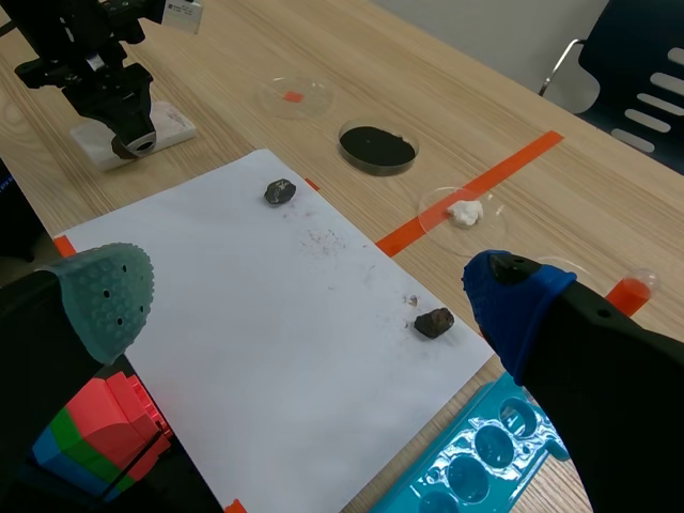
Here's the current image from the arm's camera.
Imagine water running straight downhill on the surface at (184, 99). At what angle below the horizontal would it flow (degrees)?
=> 0 degrees
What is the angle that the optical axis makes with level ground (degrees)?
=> 52 degrees
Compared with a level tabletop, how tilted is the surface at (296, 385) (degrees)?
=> 1 degree
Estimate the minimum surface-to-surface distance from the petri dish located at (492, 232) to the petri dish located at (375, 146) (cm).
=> 3.7 cm
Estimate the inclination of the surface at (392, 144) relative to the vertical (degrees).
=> 86 degrees
